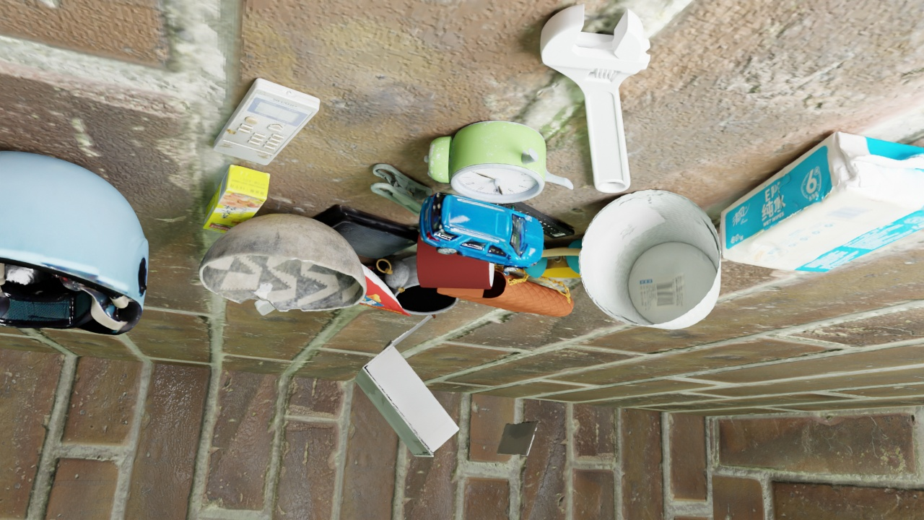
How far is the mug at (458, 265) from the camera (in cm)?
78.9
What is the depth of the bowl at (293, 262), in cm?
73.3
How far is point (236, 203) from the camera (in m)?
0.698
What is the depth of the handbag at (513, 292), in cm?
89.7
